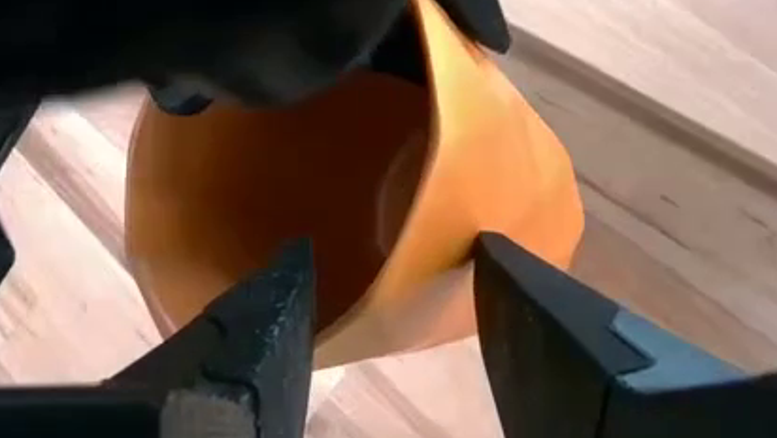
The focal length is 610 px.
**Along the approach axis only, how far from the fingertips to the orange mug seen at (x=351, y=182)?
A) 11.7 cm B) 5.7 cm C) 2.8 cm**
B

